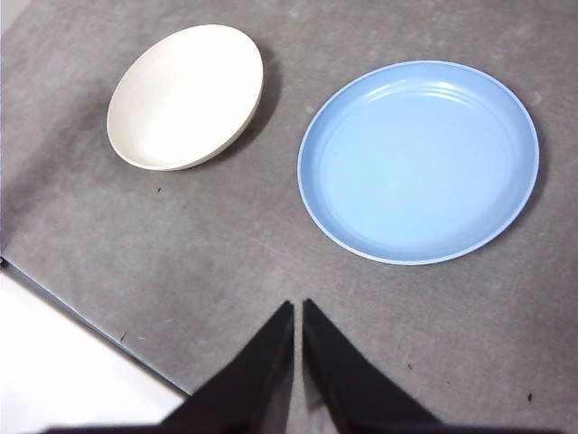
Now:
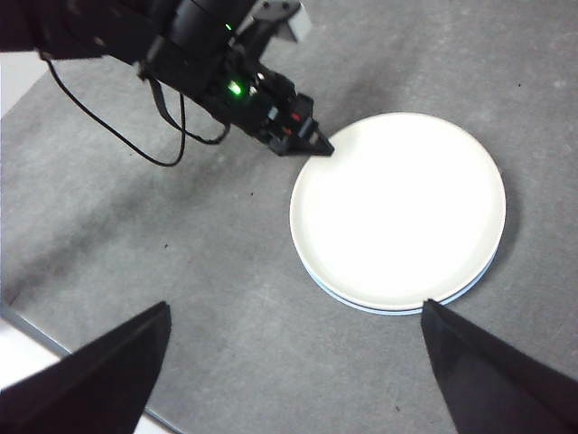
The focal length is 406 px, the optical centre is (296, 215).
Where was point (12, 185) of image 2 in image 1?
[0, 127]
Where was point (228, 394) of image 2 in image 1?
[225, 347]
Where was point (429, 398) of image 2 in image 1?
[445, 355]
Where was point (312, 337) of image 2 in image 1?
[317, 288]
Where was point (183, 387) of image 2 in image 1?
[179, 339]
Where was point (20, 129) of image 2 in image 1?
[7, 67]
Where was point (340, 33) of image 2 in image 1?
out of view
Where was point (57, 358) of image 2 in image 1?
[50, 308]
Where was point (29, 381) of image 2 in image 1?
on the gripper
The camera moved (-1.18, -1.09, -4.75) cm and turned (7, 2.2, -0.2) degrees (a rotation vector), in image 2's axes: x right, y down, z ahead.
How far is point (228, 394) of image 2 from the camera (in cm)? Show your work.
Same point in image 1: (225, 347)
Lens distortion: small
With the camera's turn undone = (225, 347) rotated by (-7, -2.2, 0.2) degrees = (204, 405)
Shift in x = 204 - 228 = -24 px
Pixels from centre = 204 - 296 = -92 px
Depth = (focal length * move right - pixels from centre * move ahead) / shift = (406 * (-1.18) - (-92) * (-4.75)) / (-24) = (-479.08 - 437) / (-24) = -916.08 / (-24) = 38.2 cm
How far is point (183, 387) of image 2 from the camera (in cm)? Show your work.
Same point in image 1: (179, 339)
Lens distortion: small
With the camera's turn undone = (179, 339) rotated by (-7, -2.2, 0.2) degrees = (155, 397)
Shift in x = 155 - 183 = -28 px
Pixels from centre = 155 - 296 = -141 px
Depth = (focal length * move right - pixels from centre * move ahead) / shift = (406 * (-1.18) - (-141) * (-4.75)) / (-28) = (-479.08 - 669.75) / (-28) = -1148.83 / (-28) = 41.0 cm
